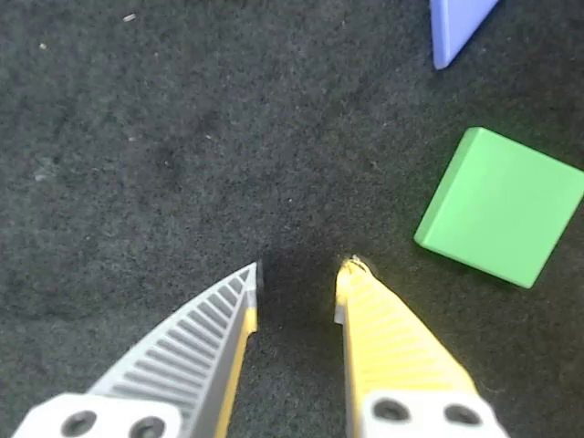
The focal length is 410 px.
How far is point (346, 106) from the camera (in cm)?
13.1
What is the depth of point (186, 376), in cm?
8.6
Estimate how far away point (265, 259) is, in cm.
14.3
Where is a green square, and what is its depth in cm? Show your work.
Position in the image: (501, 208)
Edge pixels: (440, 181), (561, 234)
Apparent size = sqrt((561 - 440)^2 + (234 - 181)^2) = 132 px
Real size ≈ 3.9 cm
Depth = focal length * real size / apparent size = 410 * 3.9 / 132 = 12.1 cm
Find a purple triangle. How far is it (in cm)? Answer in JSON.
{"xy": [461, 22], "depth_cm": 11.8}
